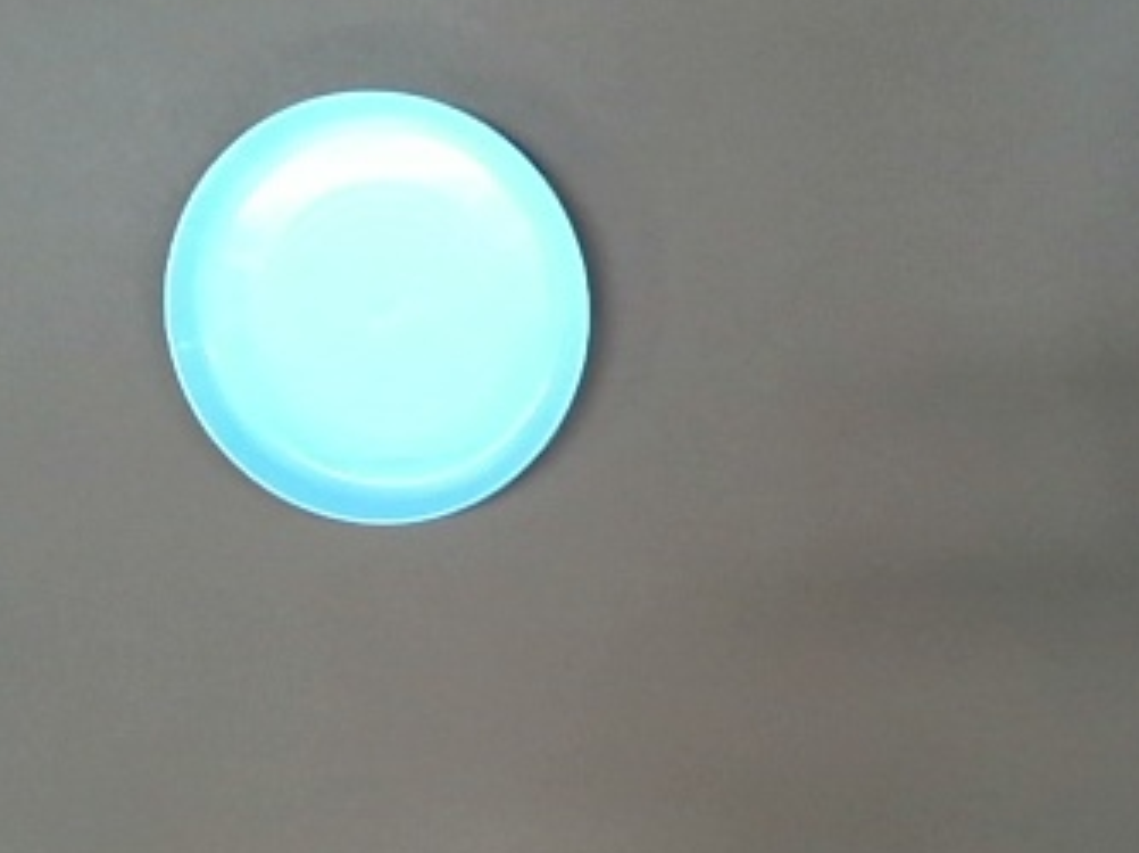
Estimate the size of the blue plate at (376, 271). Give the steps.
Real size ≈ 18.4 cm
Edges: (376, 93), (376, 523)
Size in pixels = 523 - 93 = 430 px
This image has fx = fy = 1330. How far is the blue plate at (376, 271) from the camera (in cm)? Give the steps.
Depth = focal length * real size / size in pixels = 1330 * 18.4 / 430 = 56.9 cm
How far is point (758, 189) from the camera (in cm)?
56.5
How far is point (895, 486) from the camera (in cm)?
58.8
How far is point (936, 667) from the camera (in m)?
0.606
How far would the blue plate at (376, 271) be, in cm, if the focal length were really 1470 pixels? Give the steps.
Depth = focal length * real size / size in pixels = 1470 * 18.4 / 430 = 62.9 cm
